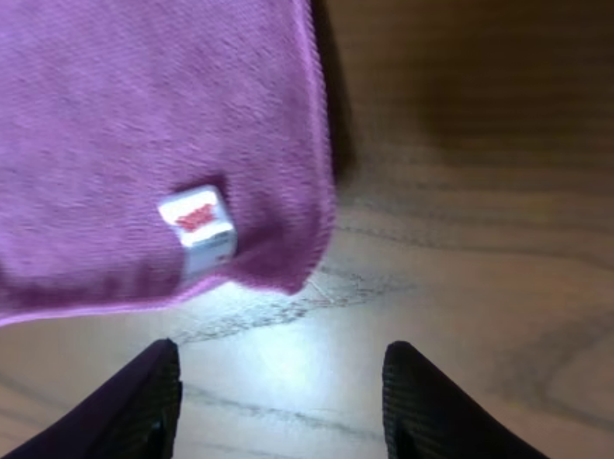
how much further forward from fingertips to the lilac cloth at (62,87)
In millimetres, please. 92 millimetres.
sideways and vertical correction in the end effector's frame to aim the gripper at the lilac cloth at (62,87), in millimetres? Left by 77 millimetres, up by 44 millimetres.
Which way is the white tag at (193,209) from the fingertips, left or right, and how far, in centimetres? Left by 3 centimetres.
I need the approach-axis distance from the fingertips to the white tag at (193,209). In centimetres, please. 7 centimetres.
